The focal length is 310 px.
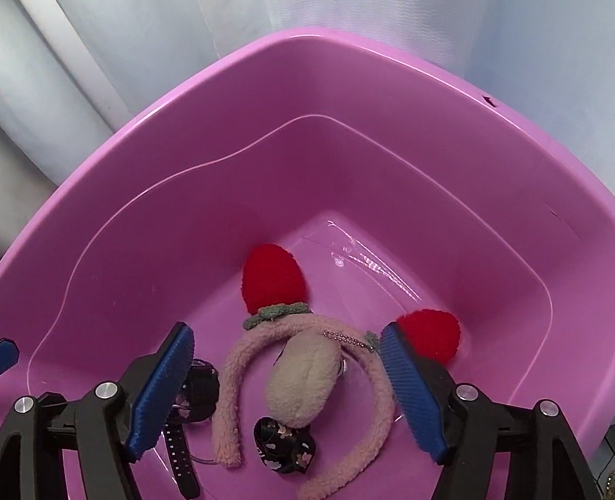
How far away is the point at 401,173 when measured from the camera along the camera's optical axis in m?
0.191

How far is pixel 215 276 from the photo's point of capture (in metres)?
0.274

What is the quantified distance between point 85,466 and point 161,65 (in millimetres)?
372

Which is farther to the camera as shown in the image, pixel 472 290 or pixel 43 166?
pixel 43 166

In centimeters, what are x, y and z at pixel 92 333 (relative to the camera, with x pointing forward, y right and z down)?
(20.5, -17.7, 6.9)

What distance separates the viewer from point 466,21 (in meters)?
0.104

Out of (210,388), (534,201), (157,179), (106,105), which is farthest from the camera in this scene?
(106,105)

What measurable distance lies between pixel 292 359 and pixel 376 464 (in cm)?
11.8

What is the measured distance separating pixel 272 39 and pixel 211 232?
15.1 cm

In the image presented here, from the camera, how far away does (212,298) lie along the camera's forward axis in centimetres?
28.7

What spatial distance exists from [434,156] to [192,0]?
306 millimetres

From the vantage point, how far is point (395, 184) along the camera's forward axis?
0.205 meters

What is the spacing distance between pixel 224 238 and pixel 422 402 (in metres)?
0.210

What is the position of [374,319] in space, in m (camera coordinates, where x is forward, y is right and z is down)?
(0.262, 0.059, 0.060)

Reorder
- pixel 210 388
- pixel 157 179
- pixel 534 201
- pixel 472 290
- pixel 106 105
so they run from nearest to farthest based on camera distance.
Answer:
pixel 534 201 < pixel 157 179 < pixel 472 290 < pixel 210 388 < pixel 106 105

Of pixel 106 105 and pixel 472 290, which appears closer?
pixel 472 290

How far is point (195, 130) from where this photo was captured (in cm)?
17.2

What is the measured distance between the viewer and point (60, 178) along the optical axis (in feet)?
0.895

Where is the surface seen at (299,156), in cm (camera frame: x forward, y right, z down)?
(24.0, -0.5, -7.4)

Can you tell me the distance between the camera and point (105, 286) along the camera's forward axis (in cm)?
19.2

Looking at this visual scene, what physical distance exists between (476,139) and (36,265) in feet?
0.863

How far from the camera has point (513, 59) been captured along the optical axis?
123mm

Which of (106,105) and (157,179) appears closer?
(157,179)
